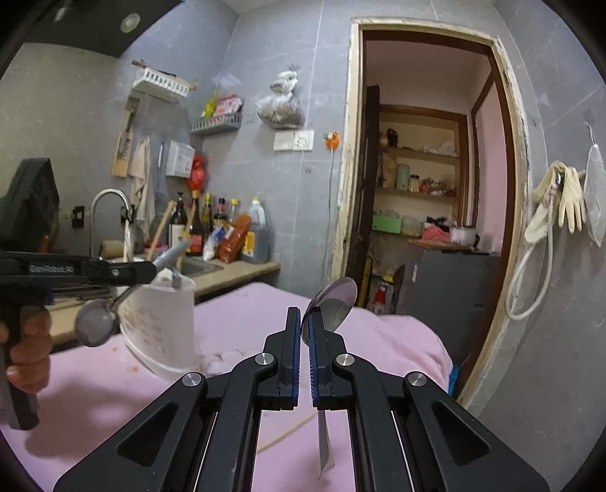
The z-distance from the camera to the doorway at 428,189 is 180.5 centimeters.
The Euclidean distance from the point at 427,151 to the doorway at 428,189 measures 34.2 centimeters.
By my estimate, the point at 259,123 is 92.2 centimeters from the camera.
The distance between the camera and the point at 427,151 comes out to 171.4 centimeters.
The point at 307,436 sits 18.7 centimeters from the camera.
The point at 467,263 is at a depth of 96.8 centimeters.
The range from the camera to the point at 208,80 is 94.7 centimeters.
